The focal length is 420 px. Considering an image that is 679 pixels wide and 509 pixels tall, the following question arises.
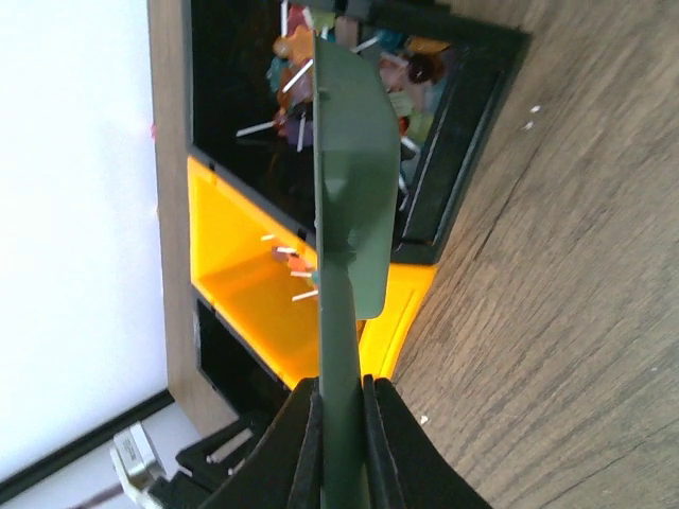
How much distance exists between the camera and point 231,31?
0.264 m

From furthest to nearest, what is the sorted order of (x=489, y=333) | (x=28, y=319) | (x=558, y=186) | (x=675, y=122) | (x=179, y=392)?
(x=179, y=392) → (x=28, y=319) → (x=489, y=333) → (x=558, y=186) → (x=675, y=122)

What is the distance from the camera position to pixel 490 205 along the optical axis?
0.230 m

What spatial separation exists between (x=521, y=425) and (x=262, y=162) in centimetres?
24.3

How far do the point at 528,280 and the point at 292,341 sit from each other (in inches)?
6.90

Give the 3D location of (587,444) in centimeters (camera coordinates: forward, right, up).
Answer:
(23.7, 14.4, -11.0)

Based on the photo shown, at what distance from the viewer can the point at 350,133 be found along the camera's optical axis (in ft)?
0.359

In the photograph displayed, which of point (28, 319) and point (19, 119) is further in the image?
point (28, 319)

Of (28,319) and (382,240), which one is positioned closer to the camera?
(382,240)

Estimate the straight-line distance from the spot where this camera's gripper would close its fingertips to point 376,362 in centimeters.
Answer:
18.9

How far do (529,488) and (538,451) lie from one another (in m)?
0.035

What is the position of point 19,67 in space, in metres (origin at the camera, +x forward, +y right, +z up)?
(0.392, -0.303, 0.179)

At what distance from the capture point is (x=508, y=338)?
0.250 m

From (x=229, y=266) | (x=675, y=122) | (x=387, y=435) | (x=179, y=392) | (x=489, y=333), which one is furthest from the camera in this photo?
(x=179, y=392)

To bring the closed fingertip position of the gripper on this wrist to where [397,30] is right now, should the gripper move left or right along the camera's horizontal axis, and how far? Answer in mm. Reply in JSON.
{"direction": "right", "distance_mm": 22}

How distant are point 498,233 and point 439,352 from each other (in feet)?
0.337

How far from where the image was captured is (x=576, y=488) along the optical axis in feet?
0.825

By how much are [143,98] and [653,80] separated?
1.649ft

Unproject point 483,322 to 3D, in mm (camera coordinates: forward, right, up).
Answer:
(259, 92, -43)

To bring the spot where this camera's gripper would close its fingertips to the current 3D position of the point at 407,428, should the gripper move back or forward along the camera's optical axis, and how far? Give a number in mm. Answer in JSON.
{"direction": "back", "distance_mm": 28}

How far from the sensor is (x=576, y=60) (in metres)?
0.179

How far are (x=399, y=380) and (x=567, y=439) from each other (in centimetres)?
12.5

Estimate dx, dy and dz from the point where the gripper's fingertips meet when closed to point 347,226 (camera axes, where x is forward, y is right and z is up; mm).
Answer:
(25, 1, 43)

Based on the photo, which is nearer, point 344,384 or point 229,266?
point 344,384

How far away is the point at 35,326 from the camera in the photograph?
569 mm

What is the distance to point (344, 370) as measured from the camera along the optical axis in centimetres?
8.5

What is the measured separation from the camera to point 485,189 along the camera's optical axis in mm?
229
